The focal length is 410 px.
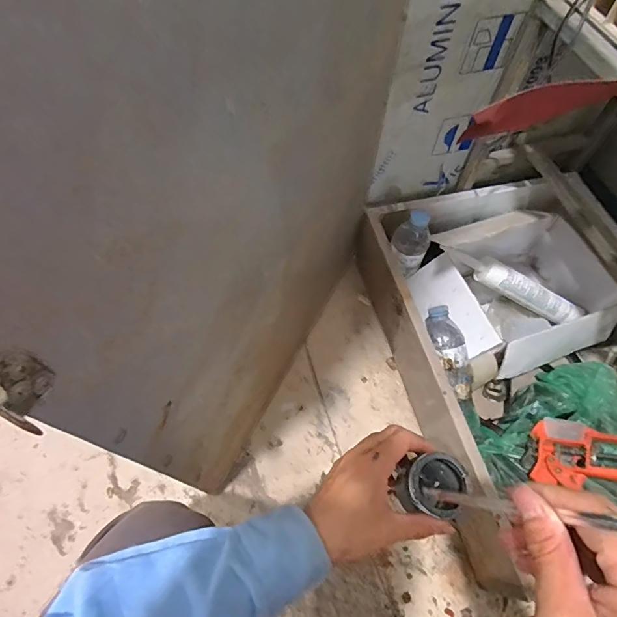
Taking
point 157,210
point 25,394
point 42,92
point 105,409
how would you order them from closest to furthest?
point 42,92
point 25,394
point 157,210
point 105,409

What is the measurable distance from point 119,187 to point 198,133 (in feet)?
0.20

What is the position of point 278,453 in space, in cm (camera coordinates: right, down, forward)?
(-5.1, 24.9, 71.3)

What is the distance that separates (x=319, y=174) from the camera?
17.82 inches

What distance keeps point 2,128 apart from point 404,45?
1.756ft

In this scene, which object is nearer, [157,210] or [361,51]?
[157,210]

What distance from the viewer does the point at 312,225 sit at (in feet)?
1.72

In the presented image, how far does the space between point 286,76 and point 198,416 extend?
12.76 inches

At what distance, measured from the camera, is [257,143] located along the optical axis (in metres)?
0.29

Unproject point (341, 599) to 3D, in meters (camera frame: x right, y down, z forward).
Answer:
(0.049, 0.430, 0.613)

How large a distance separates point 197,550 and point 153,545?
36 mm

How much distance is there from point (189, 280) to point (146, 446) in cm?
15.0

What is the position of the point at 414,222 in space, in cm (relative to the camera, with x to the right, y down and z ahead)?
(17.3, -14.1, 67.7)

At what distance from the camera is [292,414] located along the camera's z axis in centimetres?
73.5

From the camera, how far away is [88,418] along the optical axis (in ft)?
0.82

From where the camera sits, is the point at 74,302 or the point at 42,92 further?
the point at 74,302

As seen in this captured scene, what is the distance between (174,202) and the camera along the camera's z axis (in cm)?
22.8

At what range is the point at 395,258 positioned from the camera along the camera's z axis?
714mm

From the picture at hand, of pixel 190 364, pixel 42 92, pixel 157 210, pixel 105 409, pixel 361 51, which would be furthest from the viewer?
pixel 361 51

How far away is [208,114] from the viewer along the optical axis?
22.5cm

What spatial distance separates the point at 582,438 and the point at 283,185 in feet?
1.92

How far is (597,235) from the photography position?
0.68 meters

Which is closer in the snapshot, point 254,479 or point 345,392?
point 254,479
